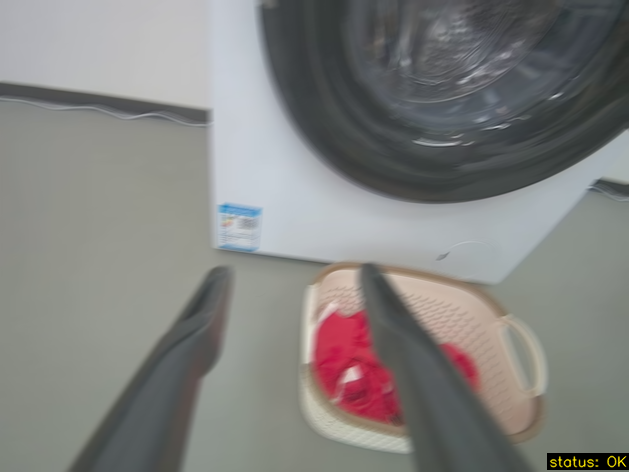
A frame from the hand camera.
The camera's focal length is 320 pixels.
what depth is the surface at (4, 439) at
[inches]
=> Around 13.6 inches.
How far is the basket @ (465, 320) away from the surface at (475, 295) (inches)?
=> Just about 1.9 inches.
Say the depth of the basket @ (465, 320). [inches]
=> The basket @ (465, 320) sits about 20.5 inches away.
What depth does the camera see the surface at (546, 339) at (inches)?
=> Roughly 26.3 inches from the viewpoint.
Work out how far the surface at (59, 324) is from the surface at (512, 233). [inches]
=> Around 31.3 inches, point to point.
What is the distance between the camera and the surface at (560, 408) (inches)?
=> Maybe 21.9 inches.
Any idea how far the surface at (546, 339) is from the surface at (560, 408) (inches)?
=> I'd say 6.0 inches.
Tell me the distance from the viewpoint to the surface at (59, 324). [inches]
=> Close to 18.5 inches.
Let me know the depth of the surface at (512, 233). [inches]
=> It's roughly 24.1 inches from the lens.
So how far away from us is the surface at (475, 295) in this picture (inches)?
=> The surface at (475, 295) sits about 19.8 inches away.
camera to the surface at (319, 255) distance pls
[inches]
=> About 25.7 inches.
